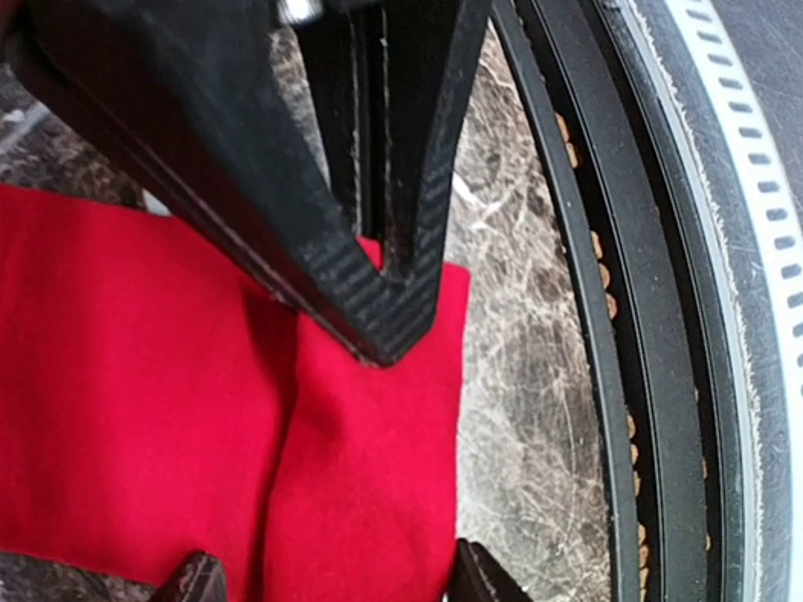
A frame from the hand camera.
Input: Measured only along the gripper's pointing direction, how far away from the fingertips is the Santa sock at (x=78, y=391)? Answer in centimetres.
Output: Roughly 1.9 cm
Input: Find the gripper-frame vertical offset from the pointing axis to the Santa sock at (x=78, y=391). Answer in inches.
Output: Up: 1.0 in
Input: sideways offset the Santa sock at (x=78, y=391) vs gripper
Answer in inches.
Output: Left: 2.0 in
